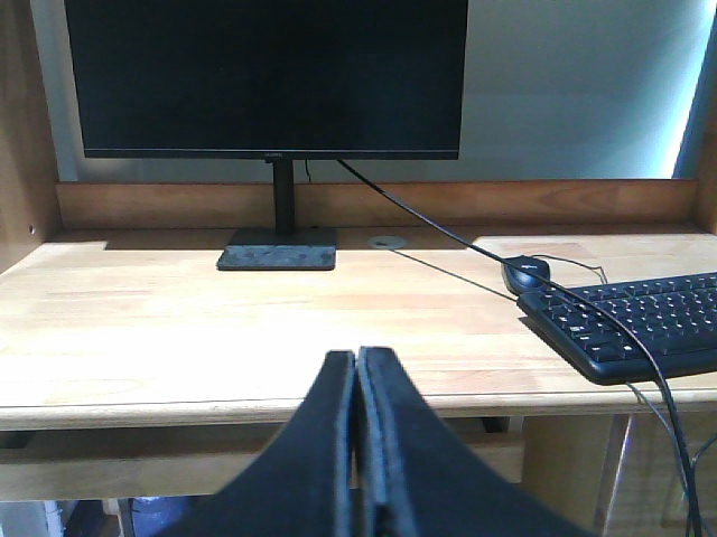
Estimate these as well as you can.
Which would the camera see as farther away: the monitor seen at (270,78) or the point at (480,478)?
The monitor seen at (270,78) is the farther one.
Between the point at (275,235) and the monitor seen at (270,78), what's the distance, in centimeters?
26.8 centimeters or so.
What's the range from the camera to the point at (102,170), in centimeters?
98.8 centimeters, roughly.
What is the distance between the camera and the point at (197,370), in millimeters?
Somewhere near 563 millimeters.
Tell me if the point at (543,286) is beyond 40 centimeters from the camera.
Yes
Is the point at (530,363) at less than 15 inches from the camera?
No
